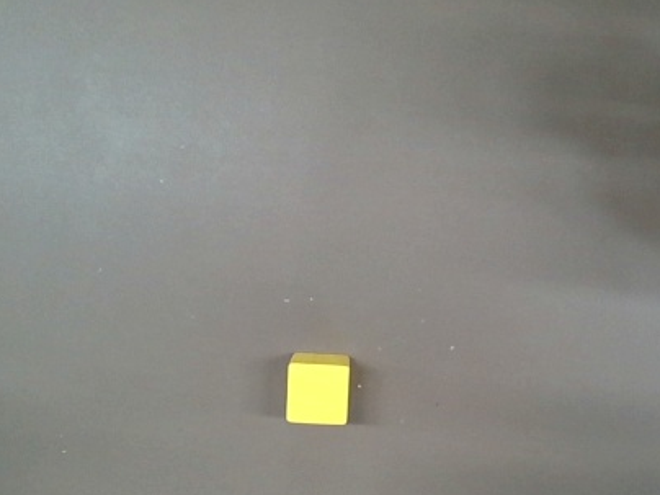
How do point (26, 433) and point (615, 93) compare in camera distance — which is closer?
point (615, 93)

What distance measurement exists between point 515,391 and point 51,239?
43.5 centimetres

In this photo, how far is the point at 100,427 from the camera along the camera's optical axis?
0.574 meters

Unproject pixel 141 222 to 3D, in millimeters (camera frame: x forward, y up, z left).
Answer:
(570, 21, 166)

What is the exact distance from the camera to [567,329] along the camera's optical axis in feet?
1.792

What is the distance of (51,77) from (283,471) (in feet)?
1.326

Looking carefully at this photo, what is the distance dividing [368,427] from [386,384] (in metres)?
0.042

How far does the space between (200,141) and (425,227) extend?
0.211m

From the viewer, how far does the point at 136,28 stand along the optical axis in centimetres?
56.8

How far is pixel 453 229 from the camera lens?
55.2 cm

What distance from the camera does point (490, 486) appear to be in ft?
1.811

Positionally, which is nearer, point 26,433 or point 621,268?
point 621,268

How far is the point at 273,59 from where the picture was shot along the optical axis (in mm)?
561

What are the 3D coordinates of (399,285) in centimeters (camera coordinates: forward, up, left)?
(55.6, -3.4, -6.2)

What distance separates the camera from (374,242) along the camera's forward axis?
1.827 ft

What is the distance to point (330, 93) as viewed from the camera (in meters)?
0.558

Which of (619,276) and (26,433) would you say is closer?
(619,276)

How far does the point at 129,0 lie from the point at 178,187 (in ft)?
0.539

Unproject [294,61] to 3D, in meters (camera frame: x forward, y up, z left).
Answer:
(0.560, 0.159, 0.029)

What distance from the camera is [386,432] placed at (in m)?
0.558

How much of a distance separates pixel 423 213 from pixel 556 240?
118 millimetres
